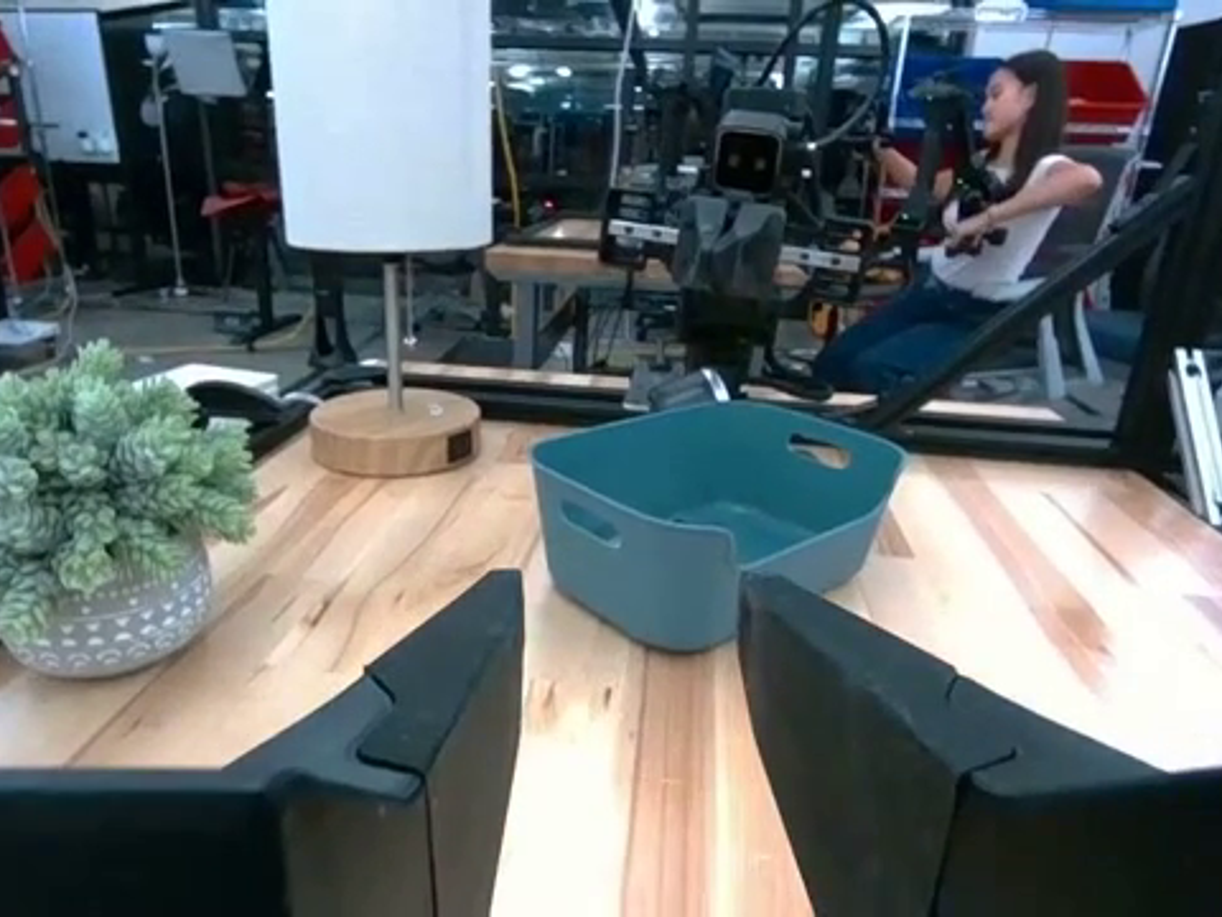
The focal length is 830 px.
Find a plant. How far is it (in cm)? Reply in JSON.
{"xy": [57, 485], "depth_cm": 32.6}
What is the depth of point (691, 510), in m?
0.55
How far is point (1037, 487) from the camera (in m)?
0.59
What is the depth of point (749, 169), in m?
0.55
